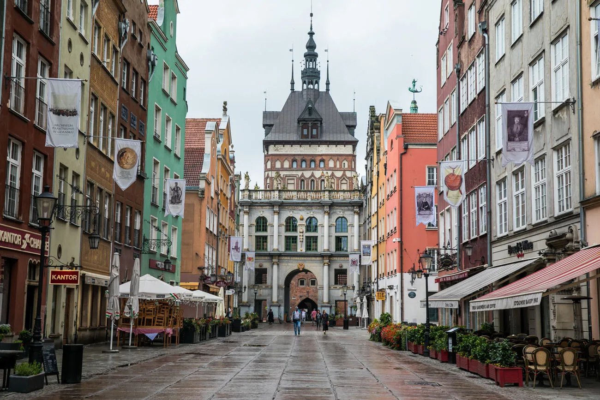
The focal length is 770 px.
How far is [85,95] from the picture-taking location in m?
28.5

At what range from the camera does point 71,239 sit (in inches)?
1072

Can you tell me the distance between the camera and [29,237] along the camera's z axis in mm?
22625

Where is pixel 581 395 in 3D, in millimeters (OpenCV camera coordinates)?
(5284, 3661, 14438)

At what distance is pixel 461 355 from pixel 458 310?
14297 millimetres

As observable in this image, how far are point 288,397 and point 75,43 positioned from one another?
60.4 ft

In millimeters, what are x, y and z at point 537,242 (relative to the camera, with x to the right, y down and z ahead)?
(6936, 1254, 22484)

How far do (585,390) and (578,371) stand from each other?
1.09 m

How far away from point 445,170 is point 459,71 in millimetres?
8539

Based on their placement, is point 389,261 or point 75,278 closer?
point 75,278

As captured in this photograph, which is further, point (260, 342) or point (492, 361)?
point (260, 342)

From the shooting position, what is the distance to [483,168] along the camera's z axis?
2942 centimetres

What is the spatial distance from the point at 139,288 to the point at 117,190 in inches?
278

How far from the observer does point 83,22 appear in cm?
2877

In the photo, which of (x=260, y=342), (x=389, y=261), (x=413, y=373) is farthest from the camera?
(x=389, y=261)

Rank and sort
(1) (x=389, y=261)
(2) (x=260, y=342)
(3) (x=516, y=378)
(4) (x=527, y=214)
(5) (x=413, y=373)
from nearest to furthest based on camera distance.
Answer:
1. (3) (x=516, y=378)
2. (5) (x=413, y=373)
3. (4) (x=527, y=214)
4. (2) (x=260, y=342)
5. (1) (x=389, y=261)

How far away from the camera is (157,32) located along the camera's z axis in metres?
41.7

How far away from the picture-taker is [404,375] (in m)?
19.1

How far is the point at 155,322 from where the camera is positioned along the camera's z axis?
1197 inches

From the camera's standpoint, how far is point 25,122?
22.3 metres

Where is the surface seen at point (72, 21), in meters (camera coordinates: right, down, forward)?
(-7.94, -6.24, 26.88)

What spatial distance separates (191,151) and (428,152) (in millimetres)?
16872

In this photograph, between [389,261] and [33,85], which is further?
[389,261]
